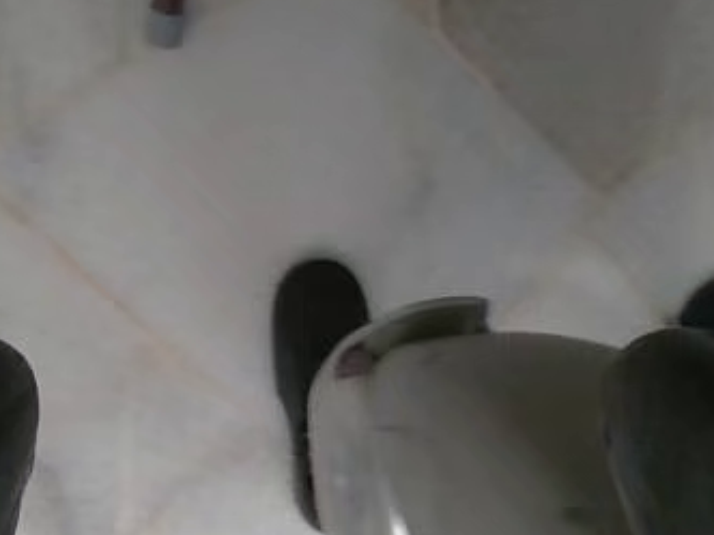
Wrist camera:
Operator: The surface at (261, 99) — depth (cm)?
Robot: 58.2
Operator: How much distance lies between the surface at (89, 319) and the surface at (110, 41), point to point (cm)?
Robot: 18.2
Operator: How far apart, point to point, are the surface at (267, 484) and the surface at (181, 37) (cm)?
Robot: 30.3
